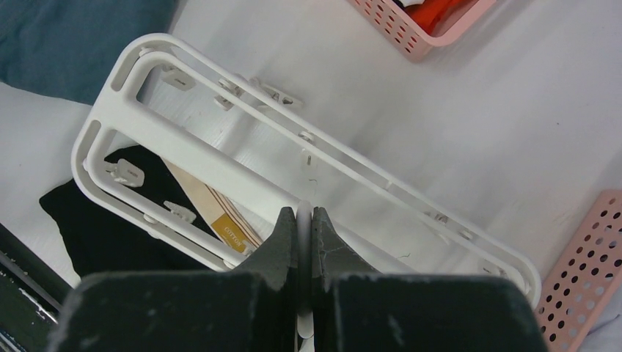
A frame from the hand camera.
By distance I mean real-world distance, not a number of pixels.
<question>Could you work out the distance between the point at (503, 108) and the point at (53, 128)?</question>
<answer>53.9 centimeters</answer>
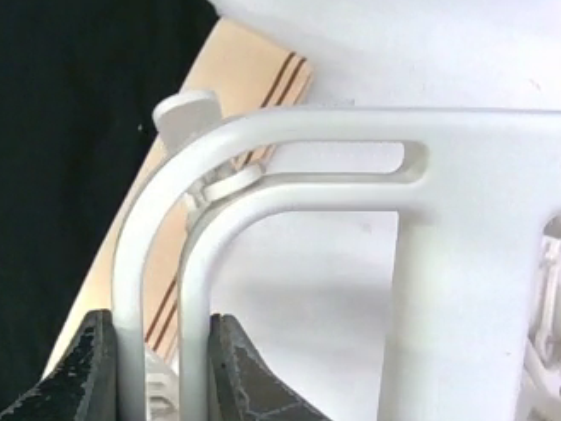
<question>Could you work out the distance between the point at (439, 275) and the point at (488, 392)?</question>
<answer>2.8 centimeters</answer>
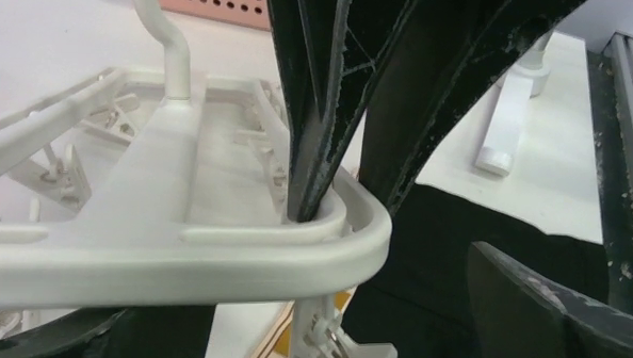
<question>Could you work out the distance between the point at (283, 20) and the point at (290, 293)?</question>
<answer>8.5 centimeters</answer>
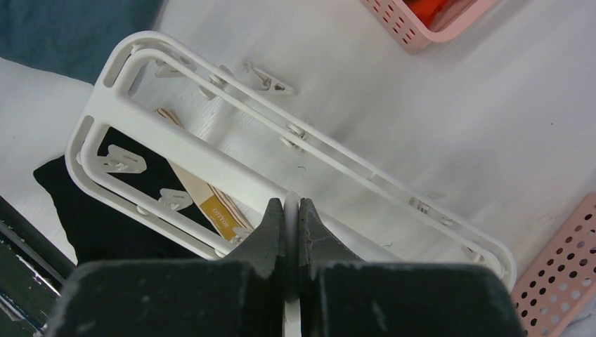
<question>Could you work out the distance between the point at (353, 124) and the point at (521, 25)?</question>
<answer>20.2 centimeters</answer>
